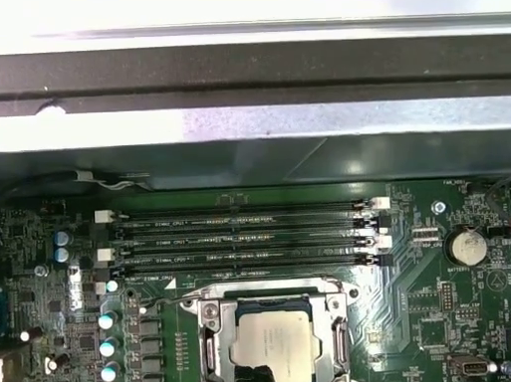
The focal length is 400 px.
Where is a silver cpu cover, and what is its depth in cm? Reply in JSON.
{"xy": [286, 323], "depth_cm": 21.4}
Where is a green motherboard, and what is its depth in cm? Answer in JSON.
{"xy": [421, 251], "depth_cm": 22.5}
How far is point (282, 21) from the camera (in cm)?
24.6
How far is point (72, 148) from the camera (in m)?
0.076
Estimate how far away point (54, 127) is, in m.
0.075
